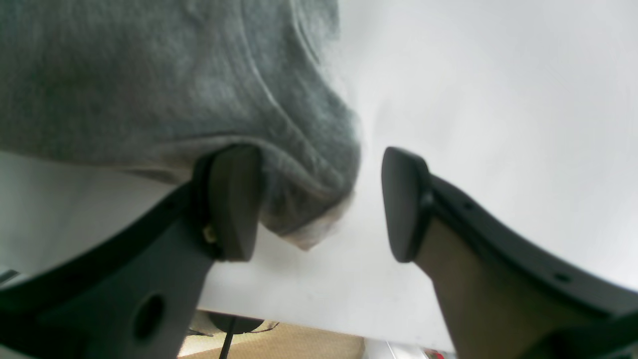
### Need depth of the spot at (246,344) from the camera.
About 39.7 inches.

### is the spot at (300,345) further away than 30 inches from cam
yes

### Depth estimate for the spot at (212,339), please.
Roughly 39.0 inches.

